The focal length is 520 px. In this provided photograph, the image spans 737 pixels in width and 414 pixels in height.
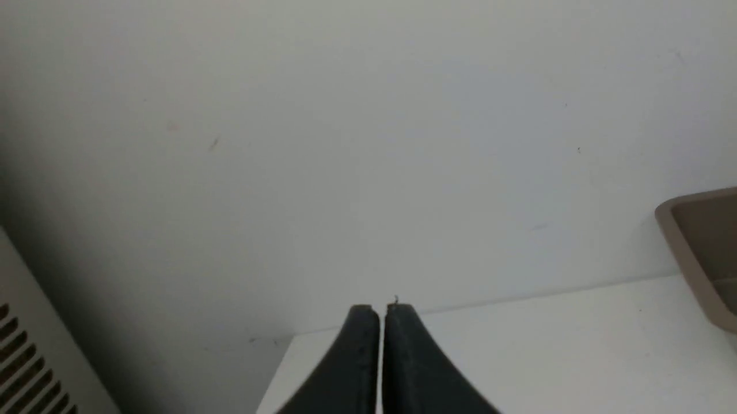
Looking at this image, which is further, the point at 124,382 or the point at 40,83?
the point at 124,382

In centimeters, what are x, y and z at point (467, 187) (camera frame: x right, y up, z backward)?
(10.3, 2.8, -55.0)

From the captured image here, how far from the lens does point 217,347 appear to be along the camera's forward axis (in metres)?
0.707

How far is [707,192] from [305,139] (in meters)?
0.405

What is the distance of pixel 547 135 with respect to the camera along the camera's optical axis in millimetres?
514

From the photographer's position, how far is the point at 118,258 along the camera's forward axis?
661 mm

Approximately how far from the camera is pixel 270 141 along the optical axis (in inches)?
21.94

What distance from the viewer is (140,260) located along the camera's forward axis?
657 millimetres

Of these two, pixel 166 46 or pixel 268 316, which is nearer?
pixel 166 46

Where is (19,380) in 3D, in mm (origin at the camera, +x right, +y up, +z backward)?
(-409, -196, -607)

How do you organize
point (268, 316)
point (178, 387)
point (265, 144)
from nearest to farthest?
point (265, 144) → point (268, 316) → point (178, 387)

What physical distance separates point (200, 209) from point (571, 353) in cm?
43.3

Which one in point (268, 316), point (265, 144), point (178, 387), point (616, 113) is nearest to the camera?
point (616, 113)

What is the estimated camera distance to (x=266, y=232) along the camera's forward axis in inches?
24.08

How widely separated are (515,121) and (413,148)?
0.103 metres

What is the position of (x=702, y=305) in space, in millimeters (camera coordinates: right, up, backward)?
(252, -70, -396)

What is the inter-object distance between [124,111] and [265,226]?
196 millimetres

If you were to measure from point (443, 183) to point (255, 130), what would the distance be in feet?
0.682

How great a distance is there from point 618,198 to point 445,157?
0.590 feet

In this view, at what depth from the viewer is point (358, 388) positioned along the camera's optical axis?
80 millimetres

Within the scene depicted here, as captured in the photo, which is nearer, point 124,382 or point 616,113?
point 616,113

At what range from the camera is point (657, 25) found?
46.0cm

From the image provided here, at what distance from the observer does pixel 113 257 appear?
66.2 centimetres
